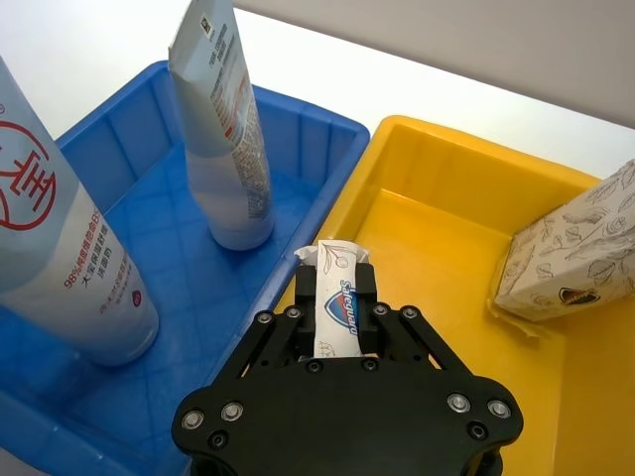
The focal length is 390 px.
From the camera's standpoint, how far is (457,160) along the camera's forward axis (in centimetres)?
26.7

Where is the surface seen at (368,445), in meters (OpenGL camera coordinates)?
(0.012, -0.051, -0.094)

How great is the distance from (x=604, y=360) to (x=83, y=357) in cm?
29.4

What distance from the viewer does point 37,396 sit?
0.699 feet

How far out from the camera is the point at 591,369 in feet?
0.711

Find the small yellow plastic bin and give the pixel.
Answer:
(466, 150)

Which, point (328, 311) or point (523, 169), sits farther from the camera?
point (523, 169)

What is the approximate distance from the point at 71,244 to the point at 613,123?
0.494 meters

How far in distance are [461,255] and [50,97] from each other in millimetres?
391

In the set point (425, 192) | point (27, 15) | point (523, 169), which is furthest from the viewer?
point (27, 15)

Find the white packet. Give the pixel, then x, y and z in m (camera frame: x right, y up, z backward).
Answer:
(333, 259), at (0.006, -0.010, -0.173)

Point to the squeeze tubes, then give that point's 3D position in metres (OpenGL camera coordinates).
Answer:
(228,150), at (-0.043, 0.041, -0.185)

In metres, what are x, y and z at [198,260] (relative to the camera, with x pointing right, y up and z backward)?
(-0.083, -0.016, -0.268)

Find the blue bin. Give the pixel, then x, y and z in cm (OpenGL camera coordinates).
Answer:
[118,129], at (-13.8, 7.4, -26.5)

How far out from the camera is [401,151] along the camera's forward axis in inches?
11.03

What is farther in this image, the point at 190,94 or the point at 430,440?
the point at 190,94

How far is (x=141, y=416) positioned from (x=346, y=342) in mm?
137

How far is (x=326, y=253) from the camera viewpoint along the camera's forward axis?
174 millimetres

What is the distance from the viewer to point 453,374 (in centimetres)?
11.4

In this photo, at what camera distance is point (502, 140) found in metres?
0.371

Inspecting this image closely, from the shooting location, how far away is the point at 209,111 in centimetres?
15.7
